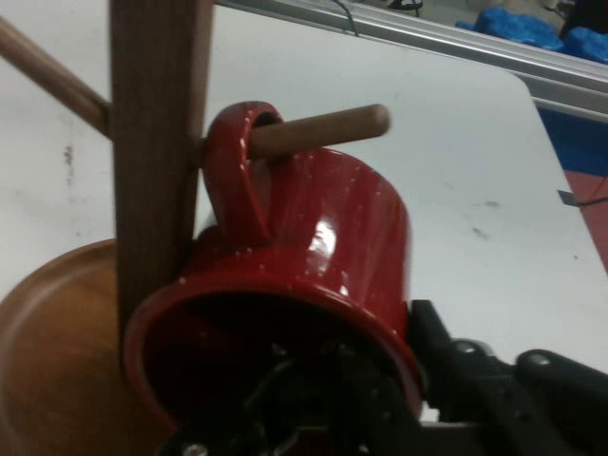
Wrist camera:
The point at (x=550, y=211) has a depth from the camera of 0.458 metres.
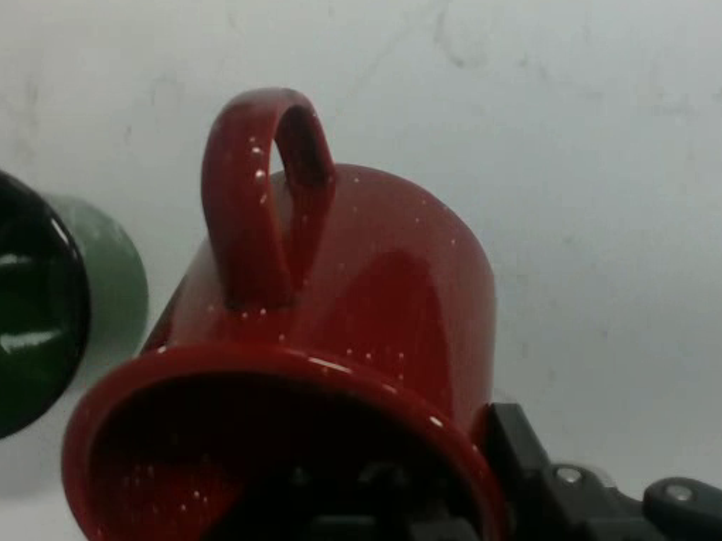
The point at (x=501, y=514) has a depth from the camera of 0.147 metres.
